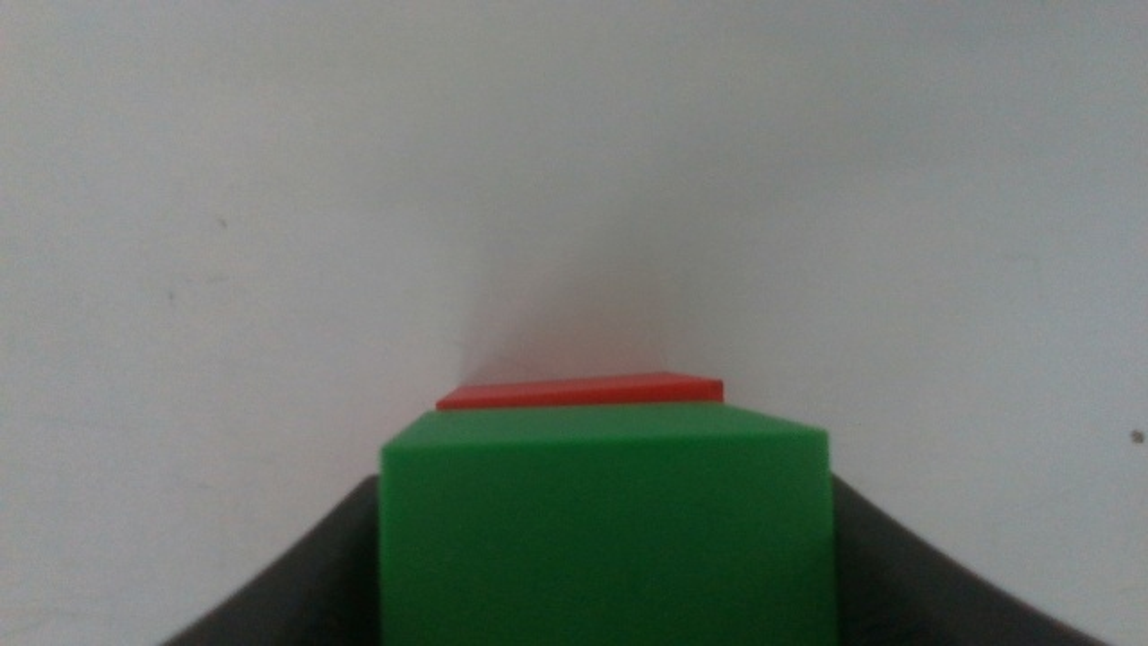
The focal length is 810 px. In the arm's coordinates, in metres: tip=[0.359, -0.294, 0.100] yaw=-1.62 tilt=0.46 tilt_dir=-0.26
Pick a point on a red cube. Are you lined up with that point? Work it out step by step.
Red cube: at (583, 390)
Going straight down, the gripper lands at: (608, 522)
Offset right in the picture ≈ 0.003 m
Offset up in the picture ≈ 0.019 m
Picture right, in the arm's axes = (cos(yaw), sin(yaw)) = (cos(-1.62), sin(-1.62)) = (-0.049, -0.999)
Picture up, in the arm's axes = (-sin(yaw), cos(yaw)) = (0.999, -0.049)
Move = offset right × picture right + offset up × picture up = 0.003 × (-0.049, -0.999) + 0.019 × (0.999, -0.049) = (0.019, -0.004) m
Goal = tip + move = (0.359, -0.294) + (0.019, -0.004) = (0.378, -0.298) m
Length of the move = √(0.019² + (-0.004)²) = 0.019 m
Lined up (within 0.02 m)? 0.019 < 0.02, so yes
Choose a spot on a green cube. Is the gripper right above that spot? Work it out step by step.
Green cube: at (607, 537)
Going straight down, the gripper lands at: (608, 522)
Offset right in the picture ≈ -0.003 m
Offset up in the picture ≈ 0.003 m
Picture right, in the arm's axes = (cos(yaw), sin(yaw)) = (cos(-1.62), sin(-1.62)) = (-0.049, -0.999)
Picture up, in the arm's axes = (-sin(yaw), cos(yaw)) = (0.999, -0.049)
Move = offset right × picture right + offset up × picture up = -0.003 × (-0.049, -0.999) + 0.003 × (0.999, -0.049) = (0.003, 0.003) m
Goal = tip + move = (0.359, -0.294) + (0.003, 0.003) = (0.362, -0.291) m
Length of the move = √(0.003² + 0.003²) = 0.004 m
Lined up (within 0.02 m)? 0.004 < 0.02, so yes
